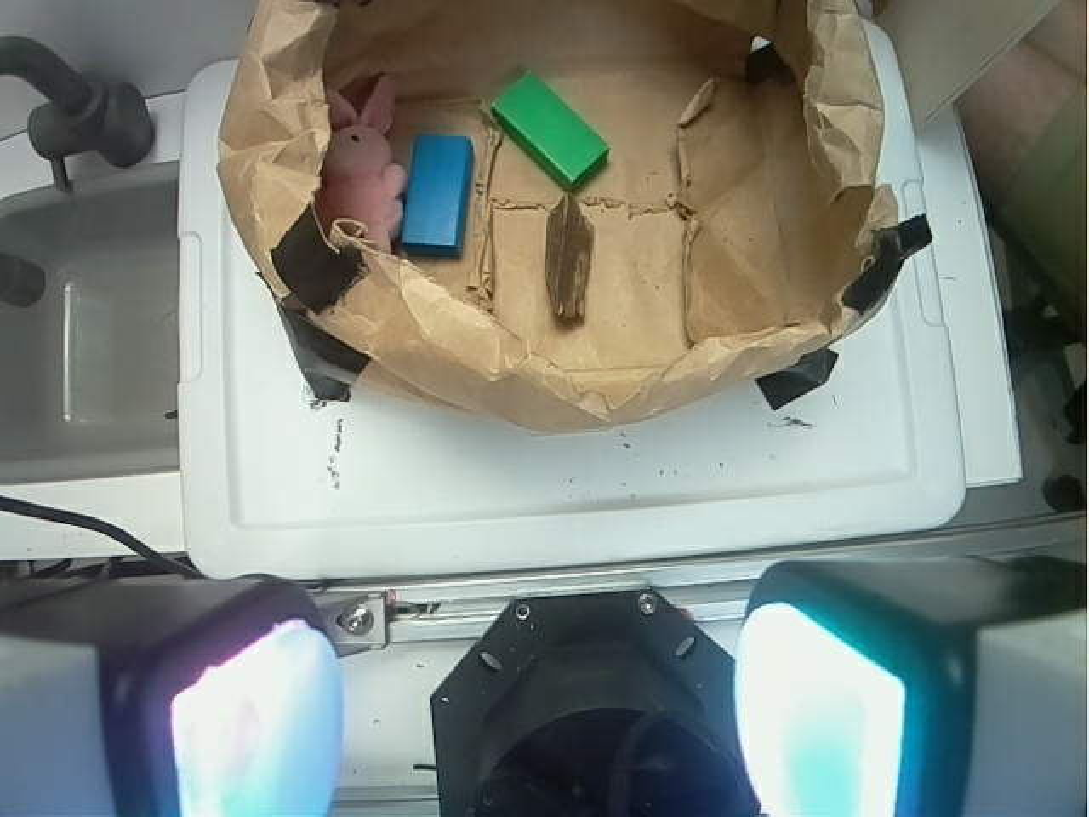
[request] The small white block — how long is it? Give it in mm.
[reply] Not found.
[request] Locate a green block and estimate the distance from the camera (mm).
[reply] column 548, row 128, 292mm
